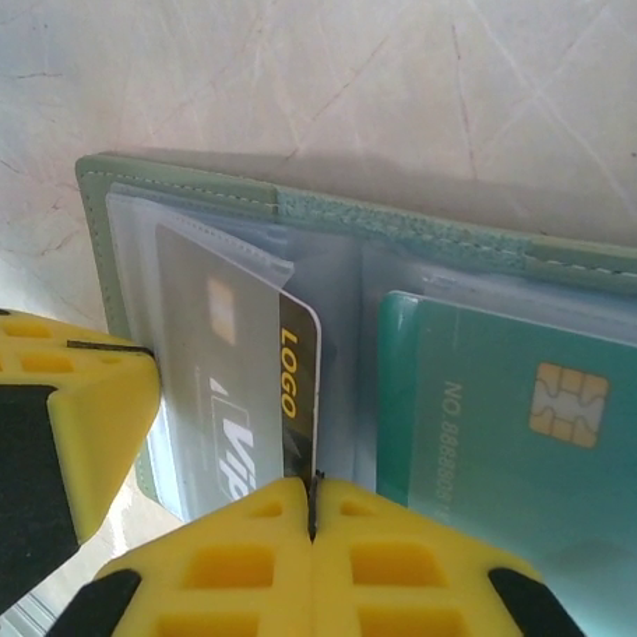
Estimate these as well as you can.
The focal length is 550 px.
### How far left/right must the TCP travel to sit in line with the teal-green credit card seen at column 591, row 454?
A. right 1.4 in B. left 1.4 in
A

